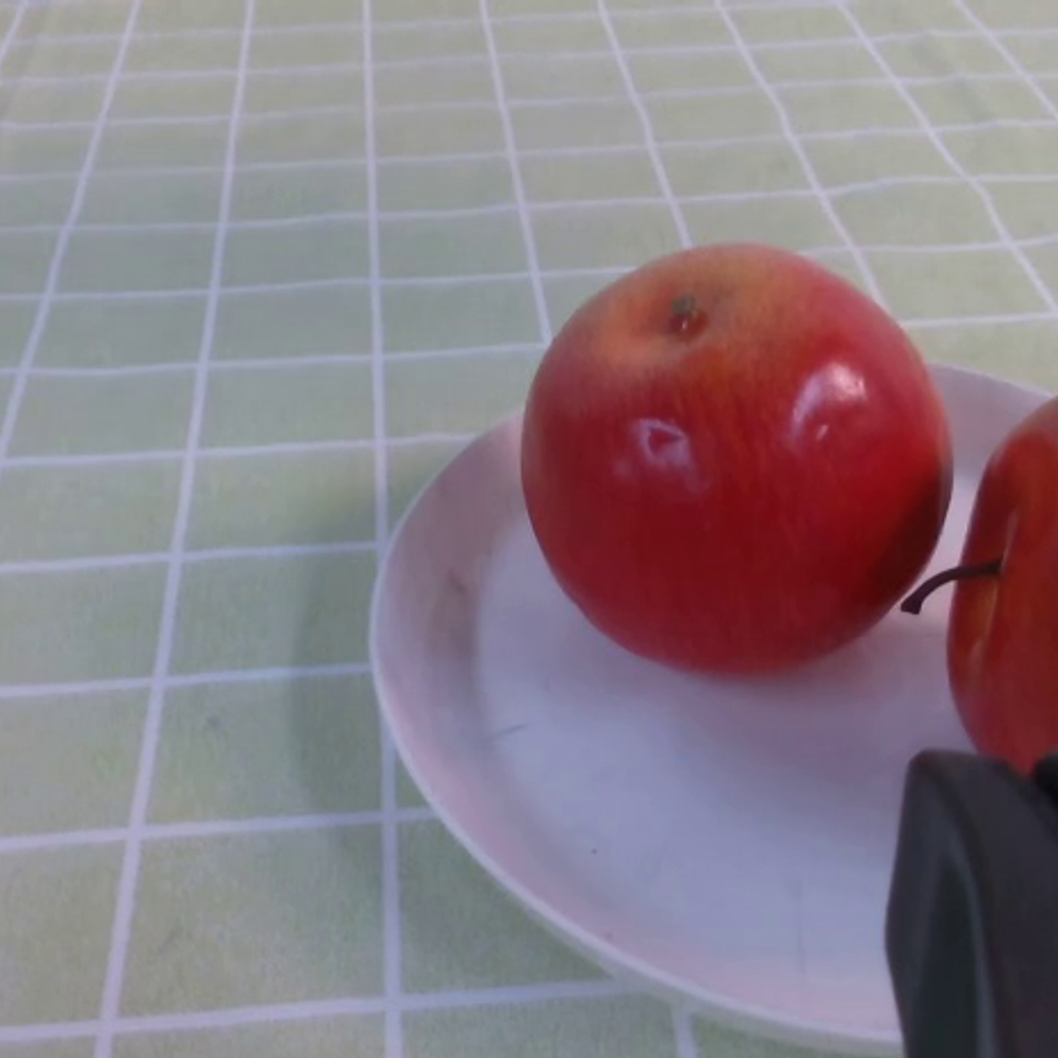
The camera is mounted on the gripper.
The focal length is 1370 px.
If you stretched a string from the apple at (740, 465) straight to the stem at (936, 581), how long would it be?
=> My estimate is 0.050 m.
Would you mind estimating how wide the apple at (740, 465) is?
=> Around 0.076 m across.
